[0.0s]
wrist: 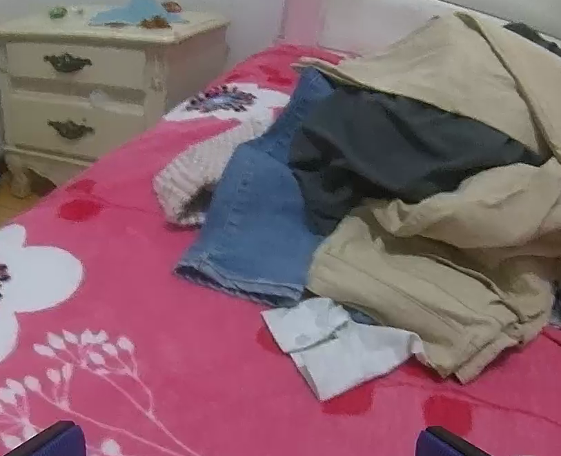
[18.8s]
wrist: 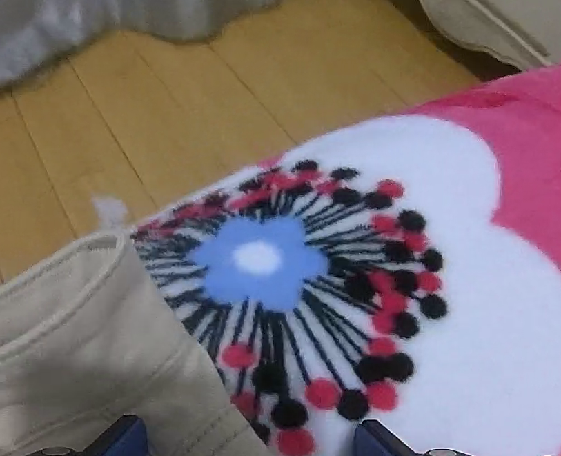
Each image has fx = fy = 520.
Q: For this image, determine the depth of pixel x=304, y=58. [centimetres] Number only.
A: 97.3
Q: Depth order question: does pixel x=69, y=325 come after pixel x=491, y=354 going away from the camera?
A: No.
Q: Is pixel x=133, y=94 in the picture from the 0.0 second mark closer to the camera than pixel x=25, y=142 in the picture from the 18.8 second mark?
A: No.
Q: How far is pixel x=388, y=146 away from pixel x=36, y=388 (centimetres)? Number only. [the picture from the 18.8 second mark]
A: 16.7
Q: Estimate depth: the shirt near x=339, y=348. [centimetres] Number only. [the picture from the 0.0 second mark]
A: 42.8
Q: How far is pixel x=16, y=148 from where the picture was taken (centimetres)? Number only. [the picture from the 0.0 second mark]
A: 134.3
